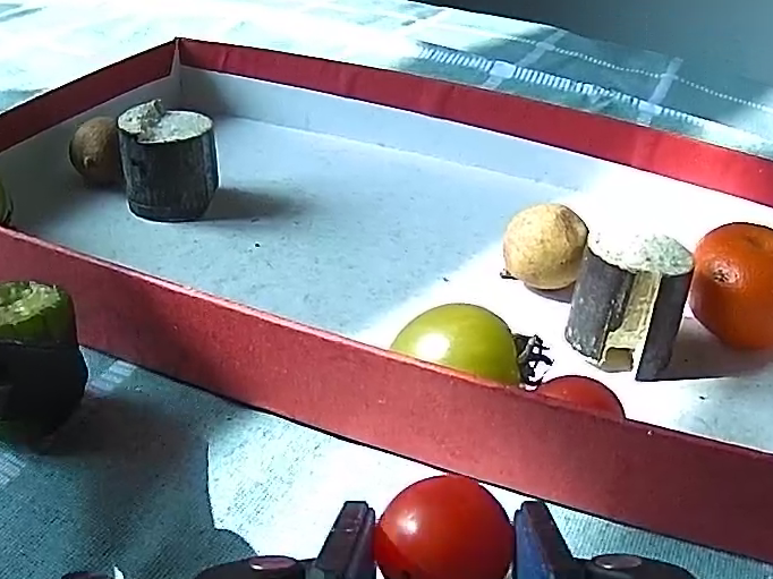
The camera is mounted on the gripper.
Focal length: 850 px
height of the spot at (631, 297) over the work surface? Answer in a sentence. It's 2.5 cm up.
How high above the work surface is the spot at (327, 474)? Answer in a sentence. Its height is 0.0 cm.
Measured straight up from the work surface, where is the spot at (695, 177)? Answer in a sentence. It's 2.0 cm up.
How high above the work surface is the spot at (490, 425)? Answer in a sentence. Its height is 2.1 cm.
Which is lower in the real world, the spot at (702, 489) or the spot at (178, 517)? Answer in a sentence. It's the spot at (178, 517).
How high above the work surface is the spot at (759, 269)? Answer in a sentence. Its height is 3.0 cm.
